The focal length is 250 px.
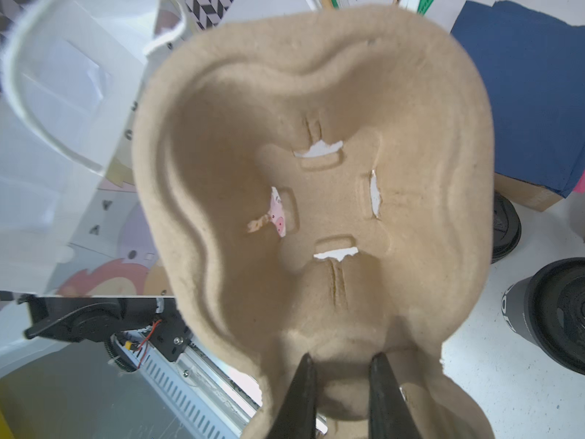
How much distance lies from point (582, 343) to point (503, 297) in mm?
122

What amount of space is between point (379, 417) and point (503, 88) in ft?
1.277

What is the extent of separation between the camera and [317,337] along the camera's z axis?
0.269 ft

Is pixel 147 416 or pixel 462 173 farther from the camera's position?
pixel 147 416

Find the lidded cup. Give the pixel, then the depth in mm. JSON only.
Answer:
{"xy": [584, 319], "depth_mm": 158}

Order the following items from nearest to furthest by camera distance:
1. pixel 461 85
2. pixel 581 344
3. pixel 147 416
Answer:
1. pixel 461 85
2. pixel 581 344
3. pixel 147 416

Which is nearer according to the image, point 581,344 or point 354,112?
point 354,112

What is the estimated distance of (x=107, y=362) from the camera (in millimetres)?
445

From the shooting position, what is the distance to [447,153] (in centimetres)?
7.0

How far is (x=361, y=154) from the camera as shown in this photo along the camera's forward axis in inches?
3.84

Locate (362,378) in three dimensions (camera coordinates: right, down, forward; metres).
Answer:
(0.024, 0.050, 0.079)

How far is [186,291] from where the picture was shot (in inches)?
3.07

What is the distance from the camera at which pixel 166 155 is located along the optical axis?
0.239 feet

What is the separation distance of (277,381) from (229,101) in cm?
8.6

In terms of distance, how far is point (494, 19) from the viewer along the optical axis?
1.001 ft

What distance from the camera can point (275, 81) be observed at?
70 mm

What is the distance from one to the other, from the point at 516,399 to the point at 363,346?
319 mm

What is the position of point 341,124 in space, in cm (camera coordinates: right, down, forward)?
(1.8, -3.1, 8.7)
